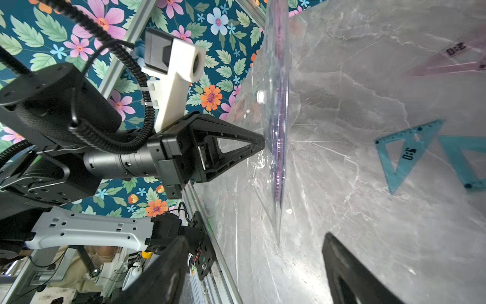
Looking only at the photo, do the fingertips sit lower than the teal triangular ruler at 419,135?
Yes.
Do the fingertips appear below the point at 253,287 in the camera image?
No.
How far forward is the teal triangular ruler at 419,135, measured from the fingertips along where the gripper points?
About 14.7cm.
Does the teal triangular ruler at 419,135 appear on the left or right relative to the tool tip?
Right.
